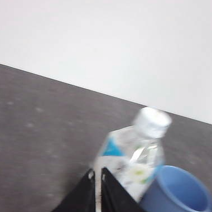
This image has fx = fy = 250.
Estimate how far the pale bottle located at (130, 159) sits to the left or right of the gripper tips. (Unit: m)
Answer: About 0.031 m to the right.
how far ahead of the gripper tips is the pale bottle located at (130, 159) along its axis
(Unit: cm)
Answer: About 11.3 cm.
